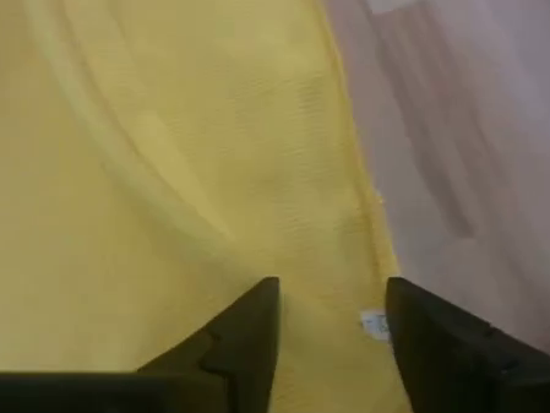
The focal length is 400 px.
To put the cloth at (135, 177) where the small white tag at (374, 318) is, should it go right or left in the photo? Return JSON.
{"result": "right"}

Looking from the small white tag at (374, 318) in the image, is the cloth at (135, 177) up or down? Return JSON.
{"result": "up"}

